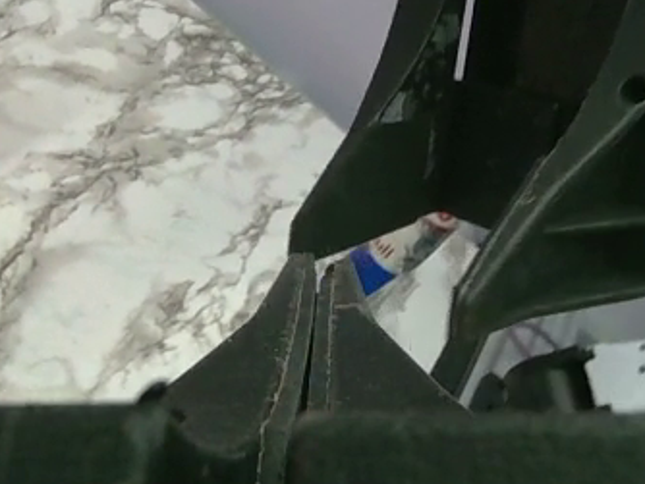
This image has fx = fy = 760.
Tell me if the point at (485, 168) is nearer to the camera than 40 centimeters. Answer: yes
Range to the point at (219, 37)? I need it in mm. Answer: Somewhere near 820 millimeters.
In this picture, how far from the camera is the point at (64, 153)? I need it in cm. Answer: I'd estimate 62.5 centimeters.
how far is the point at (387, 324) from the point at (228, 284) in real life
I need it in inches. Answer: That's roughly 6.1 inches.
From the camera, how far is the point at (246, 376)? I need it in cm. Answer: Estimated at 9.1 centimeters.
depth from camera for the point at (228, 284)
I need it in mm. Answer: 631 millimeters or so.
